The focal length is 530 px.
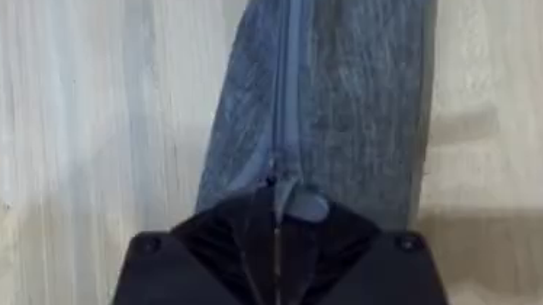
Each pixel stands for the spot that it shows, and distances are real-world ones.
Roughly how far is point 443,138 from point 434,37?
50 mm

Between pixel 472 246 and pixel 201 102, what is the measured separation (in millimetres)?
165

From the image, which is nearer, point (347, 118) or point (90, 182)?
point (347, 118)

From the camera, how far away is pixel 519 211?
248 millimetres

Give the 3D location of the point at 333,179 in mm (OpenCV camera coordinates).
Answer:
(24, 11, 208)

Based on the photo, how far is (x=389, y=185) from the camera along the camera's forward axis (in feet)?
0.73

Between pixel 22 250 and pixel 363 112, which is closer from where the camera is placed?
pixel 363 112

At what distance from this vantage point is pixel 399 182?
0.743 feet

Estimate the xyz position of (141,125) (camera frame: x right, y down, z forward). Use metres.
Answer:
(-0.078, -0.016, 0.320)

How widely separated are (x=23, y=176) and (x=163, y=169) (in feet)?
0.34

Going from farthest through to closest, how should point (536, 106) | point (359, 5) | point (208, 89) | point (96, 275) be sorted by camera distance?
point (96, 275) → point (208, 89) → point (536, 106) → point (359, 5)

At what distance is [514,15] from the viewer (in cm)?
25.2

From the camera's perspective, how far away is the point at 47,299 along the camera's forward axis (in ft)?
1.11

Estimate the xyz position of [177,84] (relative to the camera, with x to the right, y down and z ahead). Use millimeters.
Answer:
(-55, -40, 313)

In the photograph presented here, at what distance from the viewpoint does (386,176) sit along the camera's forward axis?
0.22 metres

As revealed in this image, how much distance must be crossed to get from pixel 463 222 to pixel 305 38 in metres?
0.12

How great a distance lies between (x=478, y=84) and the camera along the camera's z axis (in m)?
0.26

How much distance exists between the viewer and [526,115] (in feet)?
0.82

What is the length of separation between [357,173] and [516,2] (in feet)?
0.39

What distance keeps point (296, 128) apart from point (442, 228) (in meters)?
0.10

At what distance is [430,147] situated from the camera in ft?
0.86

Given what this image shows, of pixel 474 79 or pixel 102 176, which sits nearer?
pixel 474 79

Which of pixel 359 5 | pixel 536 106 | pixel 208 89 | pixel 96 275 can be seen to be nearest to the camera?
pixel 359 5
